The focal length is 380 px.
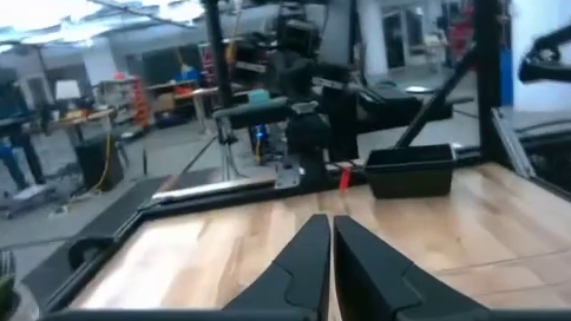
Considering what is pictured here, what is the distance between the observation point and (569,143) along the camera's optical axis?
2.306ft

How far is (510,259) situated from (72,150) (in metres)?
4.126

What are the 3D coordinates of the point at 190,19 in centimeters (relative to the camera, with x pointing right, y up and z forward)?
(-98.9, 147.0, 402.0)

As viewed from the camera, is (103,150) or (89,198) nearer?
(89,198)

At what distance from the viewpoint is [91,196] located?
3.191 m

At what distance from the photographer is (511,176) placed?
52.7 cm

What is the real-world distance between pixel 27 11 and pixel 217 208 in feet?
14.032

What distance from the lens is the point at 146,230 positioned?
23.22 inches

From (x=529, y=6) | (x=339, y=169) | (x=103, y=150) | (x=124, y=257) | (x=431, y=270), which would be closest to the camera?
(x=431, y=270)

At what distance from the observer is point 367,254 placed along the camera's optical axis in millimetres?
78

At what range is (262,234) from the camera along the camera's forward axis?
51.3cm

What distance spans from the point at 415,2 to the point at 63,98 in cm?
351.8

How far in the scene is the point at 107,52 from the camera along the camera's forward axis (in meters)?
4.001

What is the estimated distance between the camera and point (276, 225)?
20.69 inches

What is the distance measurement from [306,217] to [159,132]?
3.991 m

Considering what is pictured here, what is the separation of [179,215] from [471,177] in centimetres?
45.0

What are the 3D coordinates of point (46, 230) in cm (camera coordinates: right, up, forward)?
(-168.3, -49.6, 271.8)

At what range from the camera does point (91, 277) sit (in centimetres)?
50.2

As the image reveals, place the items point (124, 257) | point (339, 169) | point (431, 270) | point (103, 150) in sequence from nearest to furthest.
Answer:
point (431, 270), point (124, 257), point (339, 169), point (103, 150)

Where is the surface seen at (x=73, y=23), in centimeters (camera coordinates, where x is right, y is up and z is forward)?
(-212.8, 138.1, 388.9)

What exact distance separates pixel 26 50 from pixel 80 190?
1.541 meters

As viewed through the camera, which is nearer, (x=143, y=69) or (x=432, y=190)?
(x=432, y=190)

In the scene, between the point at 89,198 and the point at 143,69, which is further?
the point at 143,69
